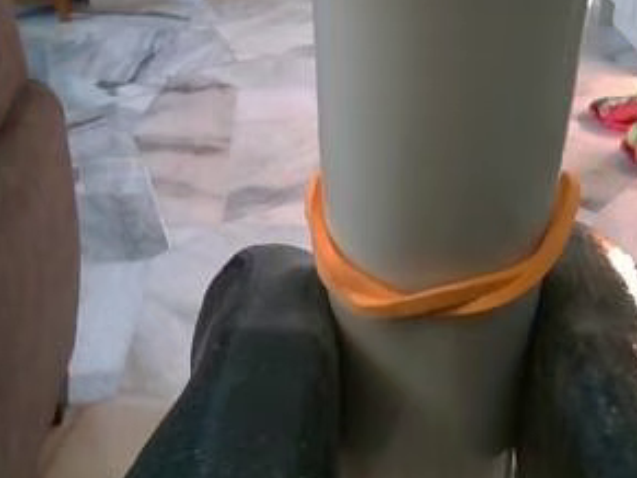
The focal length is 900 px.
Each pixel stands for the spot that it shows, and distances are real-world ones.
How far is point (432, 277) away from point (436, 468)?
25 mm

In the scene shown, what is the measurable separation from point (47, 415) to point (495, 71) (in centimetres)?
98.2

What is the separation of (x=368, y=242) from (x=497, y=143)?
0.014m

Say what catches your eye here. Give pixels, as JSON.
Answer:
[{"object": "orange rubber band", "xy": [443, 294]}]

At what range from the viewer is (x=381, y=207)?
7.1 cm

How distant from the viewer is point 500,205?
70 mm

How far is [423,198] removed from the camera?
0.069 meters

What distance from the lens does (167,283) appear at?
1.462 metres

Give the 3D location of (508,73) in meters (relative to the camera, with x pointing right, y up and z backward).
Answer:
(0.014, 0.012, -0.064)

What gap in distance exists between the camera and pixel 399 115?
66 mm

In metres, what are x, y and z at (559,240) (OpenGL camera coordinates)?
(0.021, 0.000, -0.077)

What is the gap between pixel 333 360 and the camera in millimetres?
79

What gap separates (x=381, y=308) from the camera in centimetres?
7.5

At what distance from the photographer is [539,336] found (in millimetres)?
82
